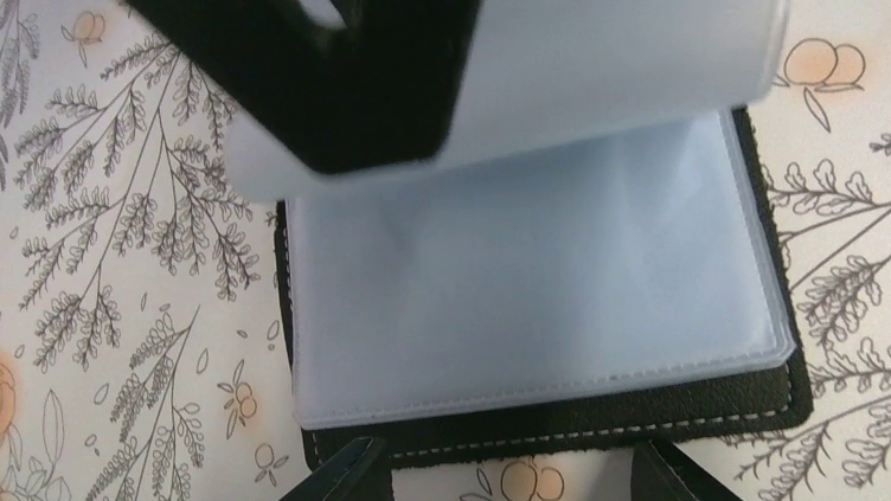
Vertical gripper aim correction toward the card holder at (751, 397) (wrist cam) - up
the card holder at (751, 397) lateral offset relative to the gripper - 42 mm to the right
